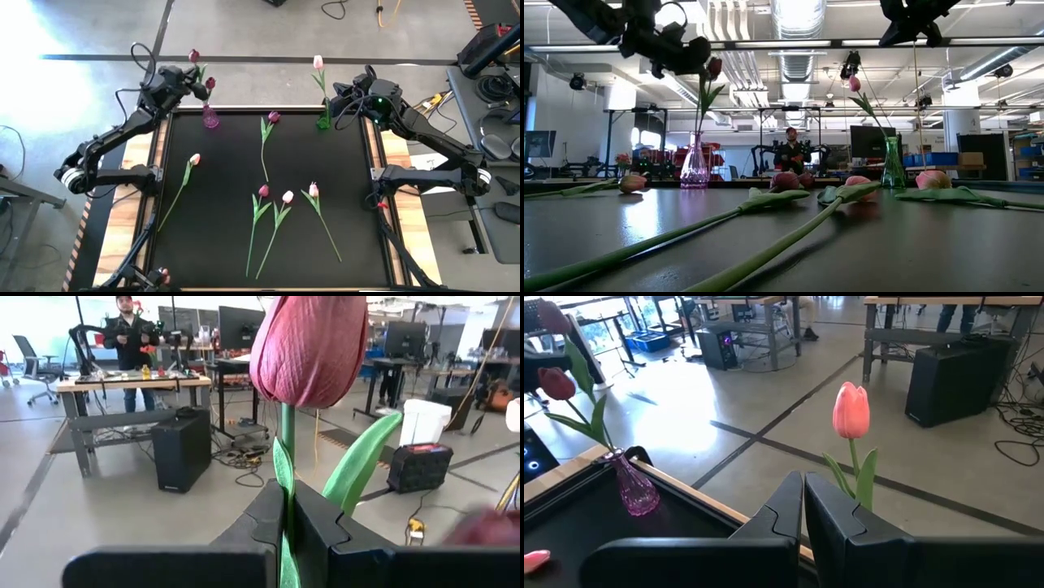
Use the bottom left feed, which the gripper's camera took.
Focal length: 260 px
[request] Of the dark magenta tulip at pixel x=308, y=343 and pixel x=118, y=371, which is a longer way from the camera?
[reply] Pixel x=118, y=371.
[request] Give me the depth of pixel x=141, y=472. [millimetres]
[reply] Approximately 2464 mm.
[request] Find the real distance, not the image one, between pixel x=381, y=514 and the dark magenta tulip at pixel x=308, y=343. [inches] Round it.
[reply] Approximately 85 in.
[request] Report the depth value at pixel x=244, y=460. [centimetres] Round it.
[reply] Approximately 278 cm.
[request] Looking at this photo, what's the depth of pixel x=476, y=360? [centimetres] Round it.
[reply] Approximately 434 cm.
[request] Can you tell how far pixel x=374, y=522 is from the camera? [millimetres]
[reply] Approximately 1887 mm.
